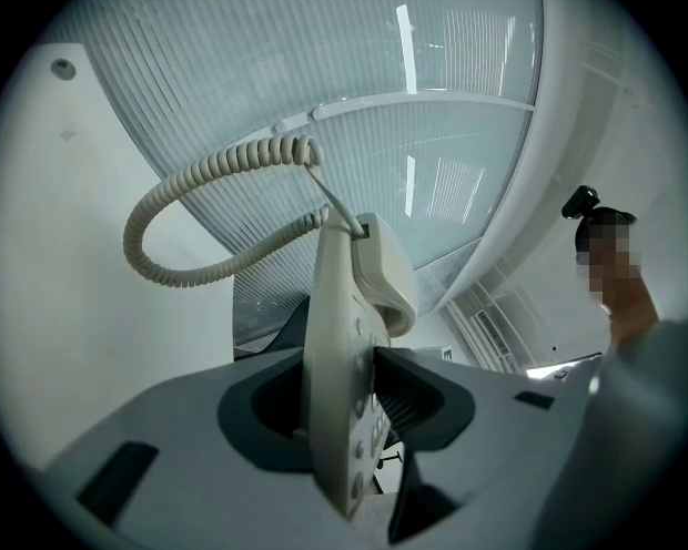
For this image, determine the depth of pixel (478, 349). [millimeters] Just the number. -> 2158
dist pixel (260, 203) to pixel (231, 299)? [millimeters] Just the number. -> 302
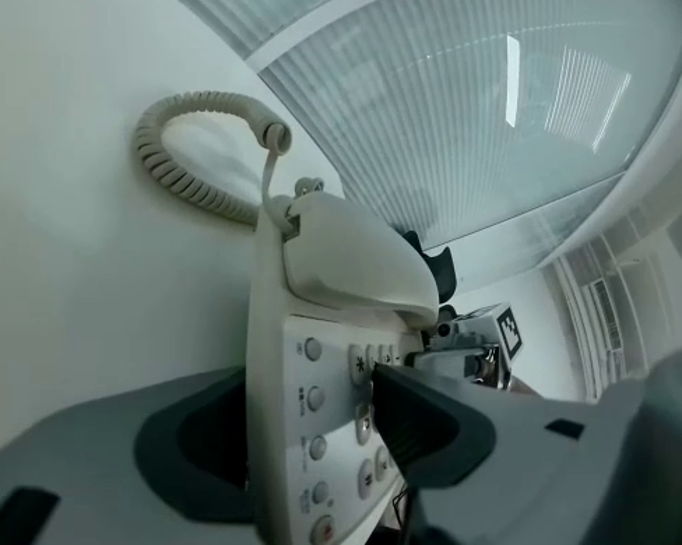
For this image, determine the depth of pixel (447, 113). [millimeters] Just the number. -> 424
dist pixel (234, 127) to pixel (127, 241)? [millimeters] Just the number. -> 163
